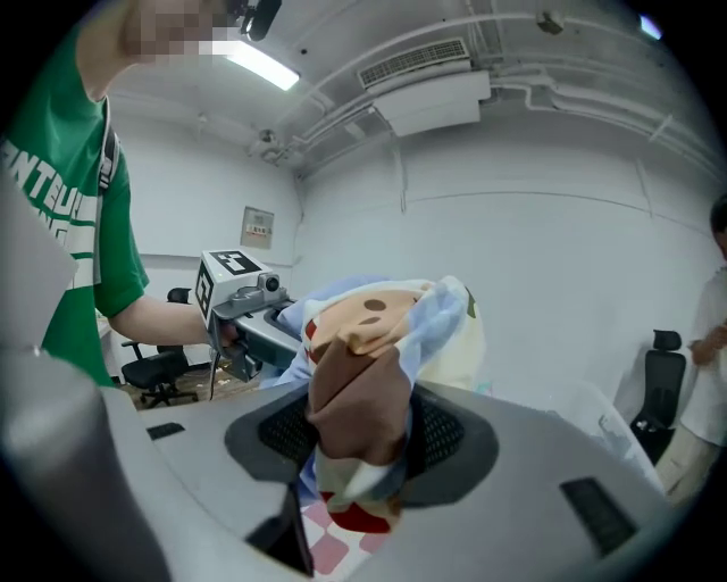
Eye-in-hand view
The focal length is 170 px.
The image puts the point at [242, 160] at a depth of one hundred seventy centimetres.
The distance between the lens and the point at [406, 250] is one hundred sixty-four centimetres.
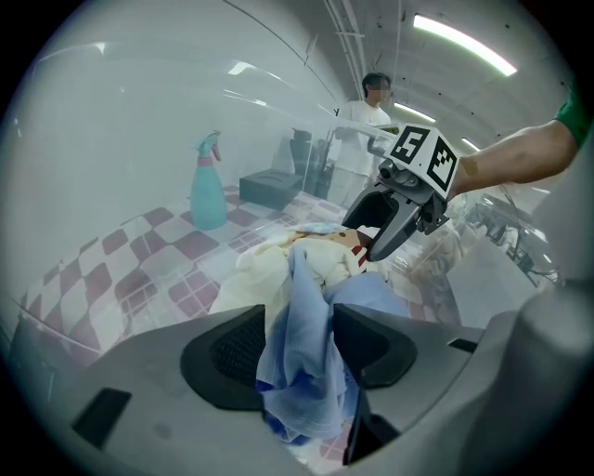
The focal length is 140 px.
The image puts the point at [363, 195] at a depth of twenty-three centimetres.
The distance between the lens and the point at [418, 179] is fourteen centimetres.
